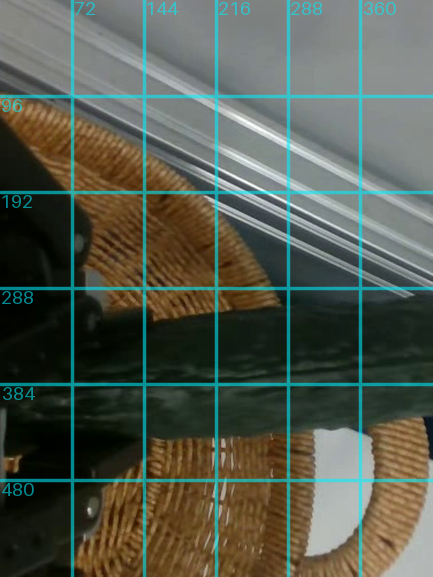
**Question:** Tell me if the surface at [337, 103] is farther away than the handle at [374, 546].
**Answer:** Yes.

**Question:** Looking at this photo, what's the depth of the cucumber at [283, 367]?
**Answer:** About 14.5 cm.

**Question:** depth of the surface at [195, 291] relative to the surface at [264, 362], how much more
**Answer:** About 17.8 cm.

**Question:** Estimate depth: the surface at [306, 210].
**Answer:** About 44.2 cm.

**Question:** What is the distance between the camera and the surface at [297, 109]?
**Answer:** About 43.4 cm.

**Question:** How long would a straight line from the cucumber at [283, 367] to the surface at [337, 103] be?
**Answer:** About 31.2 cm.

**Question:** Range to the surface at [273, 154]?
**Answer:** About 43.3 cm.

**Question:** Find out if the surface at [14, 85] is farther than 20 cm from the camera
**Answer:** Yes.

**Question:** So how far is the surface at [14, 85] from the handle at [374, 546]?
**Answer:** About 28.2 cm.

